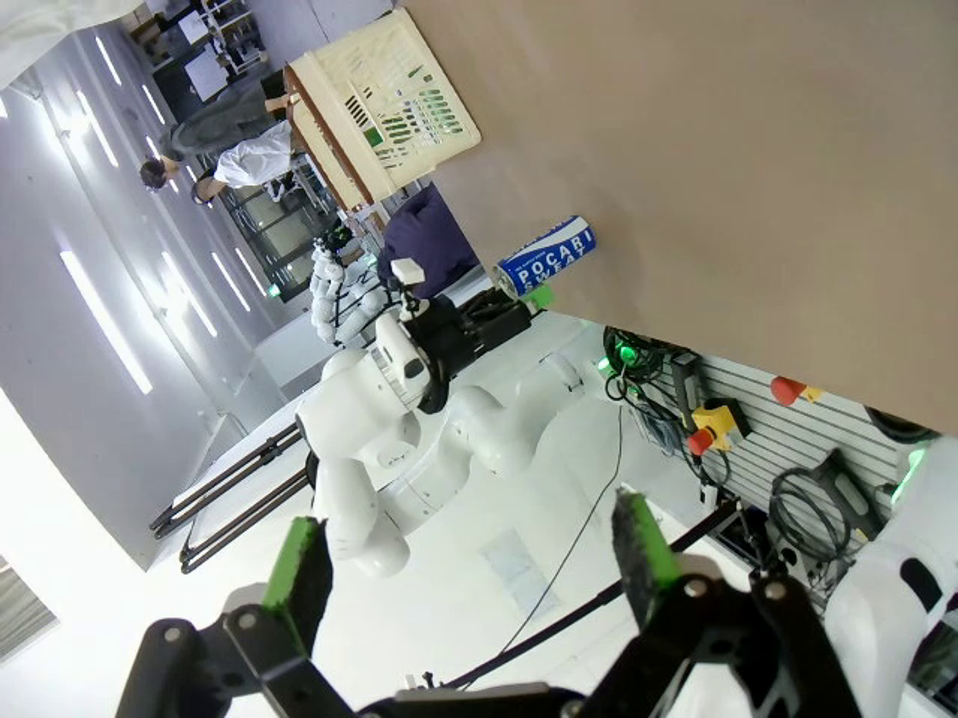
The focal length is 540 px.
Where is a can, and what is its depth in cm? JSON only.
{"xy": [548, 256], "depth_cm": 66.1}
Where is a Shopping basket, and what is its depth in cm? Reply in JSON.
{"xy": [385, 94], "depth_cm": 72.1}
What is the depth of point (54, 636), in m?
1.542
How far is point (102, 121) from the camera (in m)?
4.782
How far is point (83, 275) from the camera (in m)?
2.892
